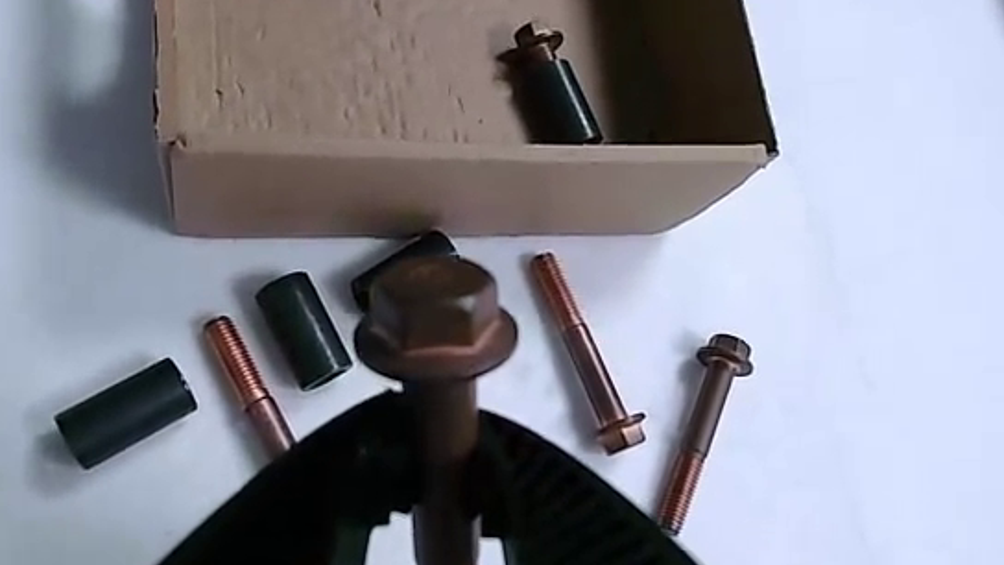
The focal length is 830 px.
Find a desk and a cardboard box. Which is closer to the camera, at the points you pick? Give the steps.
Desk: at (923, 305), depth ~ 35.4 cm
Cardboard box: at (445, 185), depth ~ 24.9 cm
Compare the depths: 24.9 < 35.4
Closer: cardboard box
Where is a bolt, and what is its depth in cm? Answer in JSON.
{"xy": [434, 318], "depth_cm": 11.2}
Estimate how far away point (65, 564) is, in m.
0.227
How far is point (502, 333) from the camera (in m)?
0.116
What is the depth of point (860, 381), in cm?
33.0
